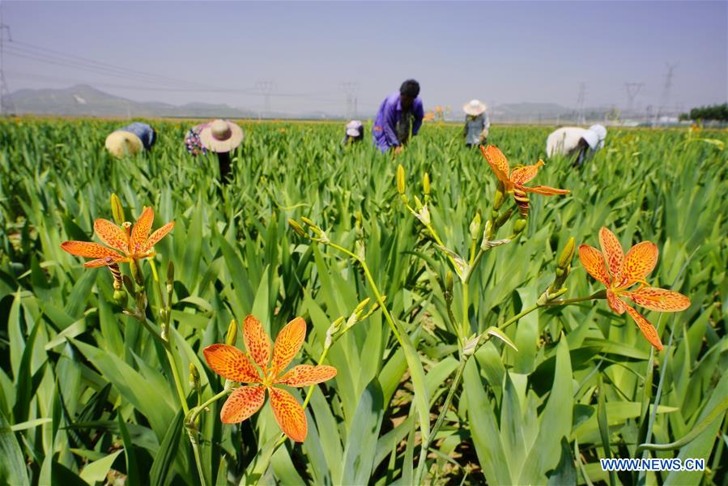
(1) Let's figure out how wide the wide-brimmed straw hat at (x=221, y=136) is. Tell me briefly.
Solution: Best guess: 1.3 feet.
(2) From where this photo was taken, how far away is the wide-brimmed straw hat at (x=221, y=136)? Tell me briefly.
Solution: About 14.0 feet from the camera.
